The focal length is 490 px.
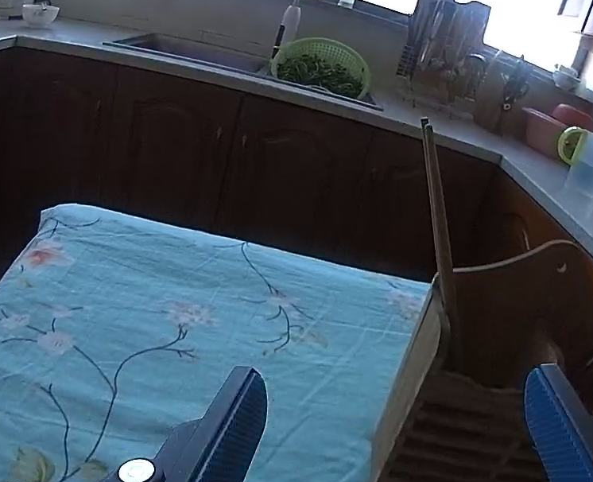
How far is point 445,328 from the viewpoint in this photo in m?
0.229

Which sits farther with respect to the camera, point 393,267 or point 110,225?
point 393,267

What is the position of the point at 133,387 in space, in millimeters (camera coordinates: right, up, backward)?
(-116, -99, -317)

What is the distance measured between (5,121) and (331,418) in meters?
1.298

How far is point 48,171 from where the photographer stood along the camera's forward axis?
1257 mm

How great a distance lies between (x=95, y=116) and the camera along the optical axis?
1192 millimetres

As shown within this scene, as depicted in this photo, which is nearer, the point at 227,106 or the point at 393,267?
the point at 227,106

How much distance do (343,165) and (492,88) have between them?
66.1cm

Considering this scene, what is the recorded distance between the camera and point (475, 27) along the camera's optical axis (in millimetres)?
1393

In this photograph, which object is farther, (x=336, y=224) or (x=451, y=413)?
(x=336, y=224)

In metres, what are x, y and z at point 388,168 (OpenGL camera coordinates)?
(0.235, 0.189, -1.245)

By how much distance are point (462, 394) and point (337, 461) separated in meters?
0.114

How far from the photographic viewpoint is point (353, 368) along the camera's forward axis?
1.282 ft

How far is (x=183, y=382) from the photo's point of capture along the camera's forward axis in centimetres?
33.4

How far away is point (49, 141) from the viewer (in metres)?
1.220

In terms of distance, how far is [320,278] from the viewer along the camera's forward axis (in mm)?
496

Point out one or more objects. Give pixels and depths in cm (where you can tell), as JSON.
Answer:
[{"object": "green colander", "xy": [320, 69], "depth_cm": 139.0}, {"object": "wooden utensil holder", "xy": [469, 419], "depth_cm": 23.9}, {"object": "wooden chopstick", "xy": [440, 244]}, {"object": "floral turquoise tablecloth", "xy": [110, 379], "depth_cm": 31.7}]

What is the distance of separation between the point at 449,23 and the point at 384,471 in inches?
57.23
